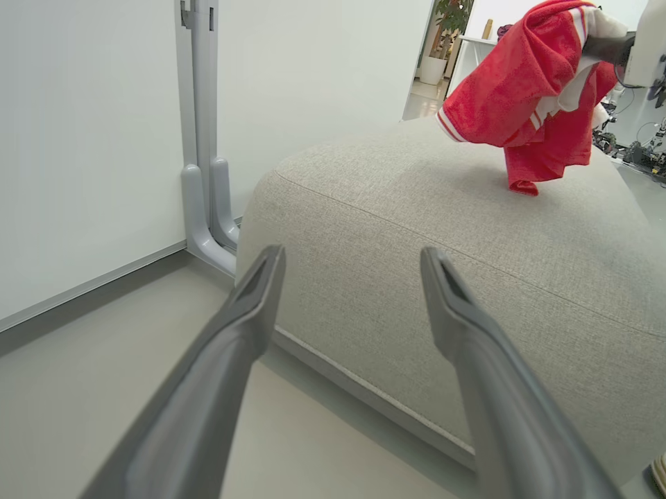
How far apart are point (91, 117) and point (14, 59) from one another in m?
0.106

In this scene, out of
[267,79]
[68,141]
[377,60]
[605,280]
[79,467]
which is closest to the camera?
[605,280]

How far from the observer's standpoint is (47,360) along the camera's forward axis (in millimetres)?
511

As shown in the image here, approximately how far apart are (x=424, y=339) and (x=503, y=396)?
0.309 m

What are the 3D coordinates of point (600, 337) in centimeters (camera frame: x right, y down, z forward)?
(24.4, 8.0, 29.0)

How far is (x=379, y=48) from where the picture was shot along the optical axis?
40.19 inches

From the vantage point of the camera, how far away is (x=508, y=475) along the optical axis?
0.195ft

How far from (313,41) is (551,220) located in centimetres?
67.7

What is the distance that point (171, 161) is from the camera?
62.4cm

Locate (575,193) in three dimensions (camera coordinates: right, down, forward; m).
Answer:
(0.335, -0.079, 0.451)

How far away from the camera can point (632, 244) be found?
35.7cm

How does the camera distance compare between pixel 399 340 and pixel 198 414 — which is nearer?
pixel 198 414

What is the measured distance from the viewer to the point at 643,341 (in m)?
0.279

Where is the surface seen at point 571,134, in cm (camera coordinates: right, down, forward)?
(26.9, -13.0, 37.0)

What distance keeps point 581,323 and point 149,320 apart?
651mm

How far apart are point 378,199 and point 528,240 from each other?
0.557 ft

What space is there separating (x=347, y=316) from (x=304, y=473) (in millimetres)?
226

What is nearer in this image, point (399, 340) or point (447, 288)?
point (447, 288)

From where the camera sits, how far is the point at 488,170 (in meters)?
0.473

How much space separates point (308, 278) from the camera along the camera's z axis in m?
0.431

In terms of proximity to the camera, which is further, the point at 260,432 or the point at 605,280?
the point at 260,432

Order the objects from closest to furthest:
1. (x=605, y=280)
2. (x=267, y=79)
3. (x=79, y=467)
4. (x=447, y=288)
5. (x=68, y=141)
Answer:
1. (x=447, y=288)
2. (x=605, y=280)
3. (x=79, y=467)
4. (x=68, y=141)
5. (x=267, y=79)

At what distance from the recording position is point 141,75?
1.714ft
